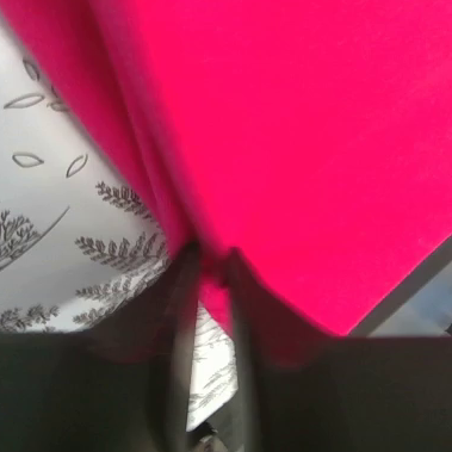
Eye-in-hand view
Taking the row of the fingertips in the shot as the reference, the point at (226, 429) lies below it.
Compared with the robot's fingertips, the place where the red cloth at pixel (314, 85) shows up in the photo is higher.
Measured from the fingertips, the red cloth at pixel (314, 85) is 6.1 centimeters away.
